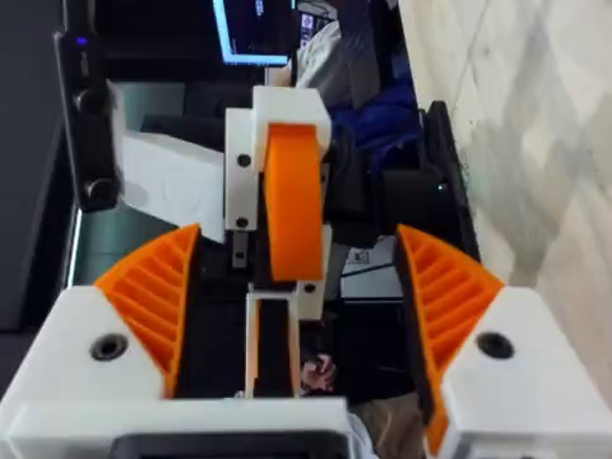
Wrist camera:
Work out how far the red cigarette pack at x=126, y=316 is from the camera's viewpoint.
I can't tell, because I don't see any red cigarette pack.
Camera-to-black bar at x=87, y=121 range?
Seen from the camera, the black bar at x=87, y=121 lies at a depth of 299 mm.
